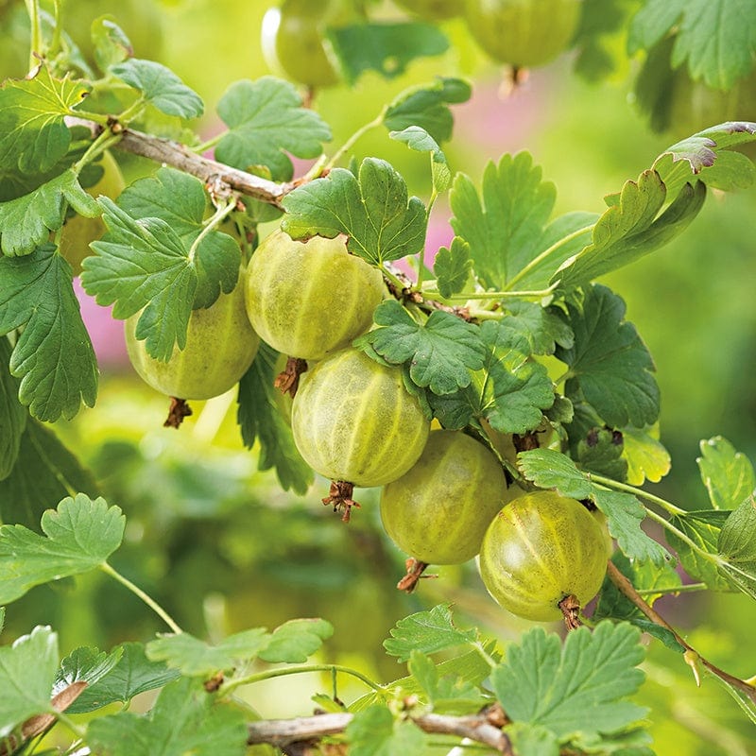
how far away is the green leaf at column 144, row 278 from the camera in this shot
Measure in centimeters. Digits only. 23.2
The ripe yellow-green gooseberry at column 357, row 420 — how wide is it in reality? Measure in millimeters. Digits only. 21
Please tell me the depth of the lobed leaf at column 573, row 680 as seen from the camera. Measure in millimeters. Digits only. 205
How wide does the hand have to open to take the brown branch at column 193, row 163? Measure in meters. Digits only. 0.004
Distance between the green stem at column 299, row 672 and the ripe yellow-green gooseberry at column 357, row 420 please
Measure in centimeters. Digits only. 3.9
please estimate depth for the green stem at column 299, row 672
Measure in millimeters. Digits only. 215
